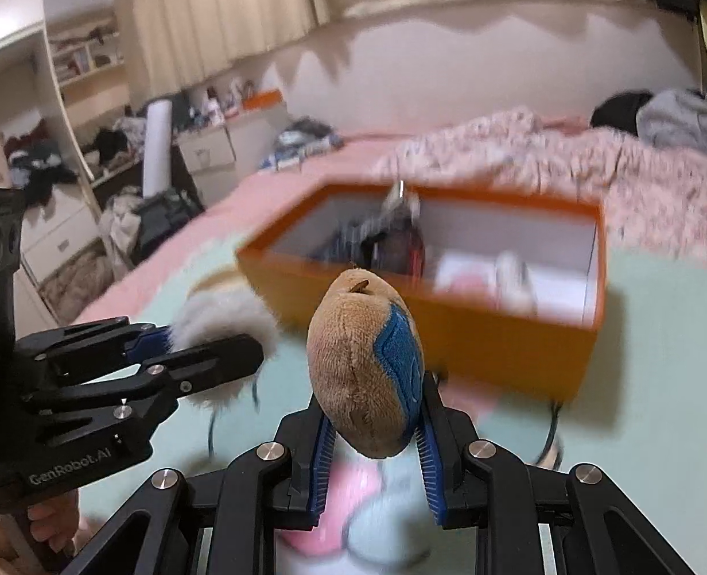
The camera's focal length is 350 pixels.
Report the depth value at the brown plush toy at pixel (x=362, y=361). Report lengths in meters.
0.082m
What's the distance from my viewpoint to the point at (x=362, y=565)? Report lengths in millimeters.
128mm
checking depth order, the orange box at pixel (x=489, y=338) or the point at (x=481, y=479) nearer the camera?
The point at (x=481, y=479)
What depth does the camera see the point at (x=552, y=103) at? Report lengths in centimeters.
104.7cm
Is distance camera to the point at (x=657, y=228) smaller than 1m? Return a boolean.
True
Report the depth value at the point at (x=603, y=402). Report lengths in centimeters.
15.7cm
